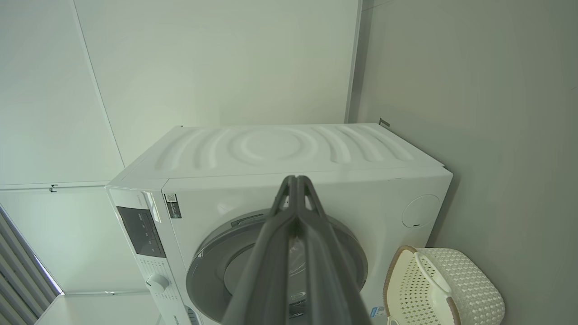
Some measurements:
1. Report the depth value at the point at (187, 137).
I'd estimate 0.746 meters.
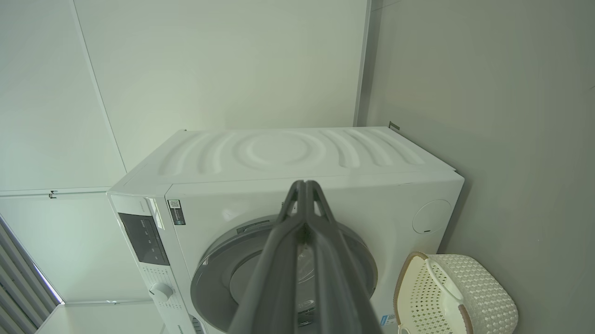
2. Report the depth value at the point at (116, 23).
I'd estimate 0.826 meters.
